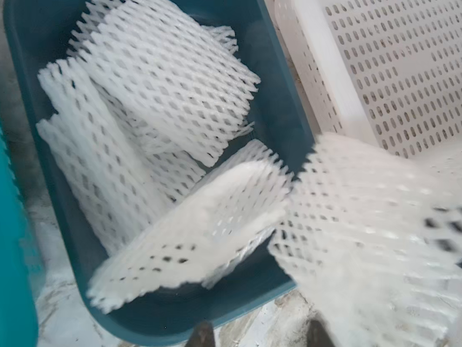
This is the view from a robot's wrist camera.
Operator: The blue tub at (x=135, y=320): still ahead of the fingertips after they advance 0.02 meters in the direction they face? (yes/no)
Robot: Yes.
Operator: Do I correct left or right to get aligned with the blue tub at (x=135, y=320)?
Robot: Left, I think.
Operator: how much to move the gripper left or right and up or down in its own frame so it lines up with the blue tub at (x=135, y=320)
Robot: The gripper should go 0.077 meters left and 0.061 meters down.
